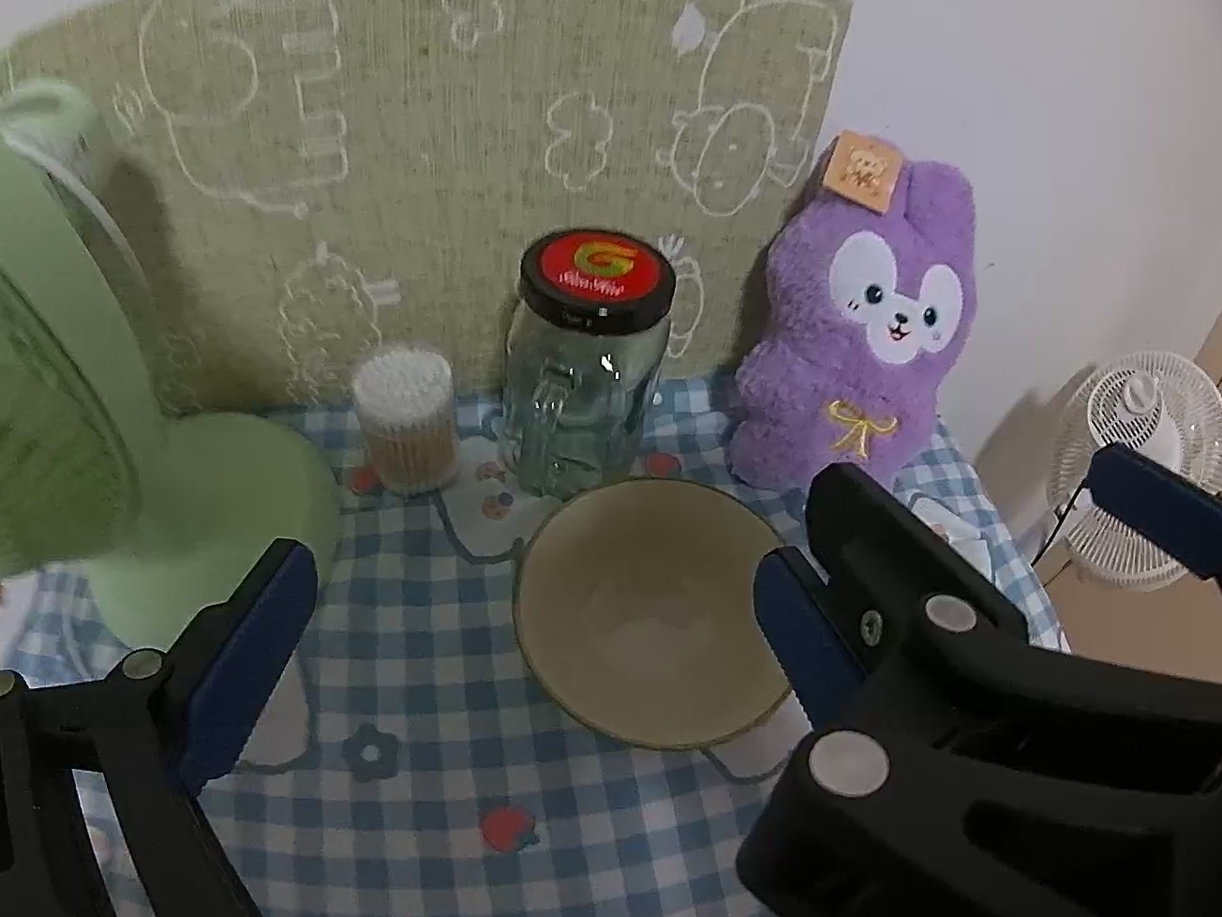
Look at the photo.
If I crop a thin strip at a time from the left side, which of the cotton swab jar or the purple plush rabbit stays in the picture longer? Answer: the purple plush rabbit
In a horizontally mirrored copy of this shot, the cotton swab jar sits on which side of the purple plush rabbit, left or right? Answer: right
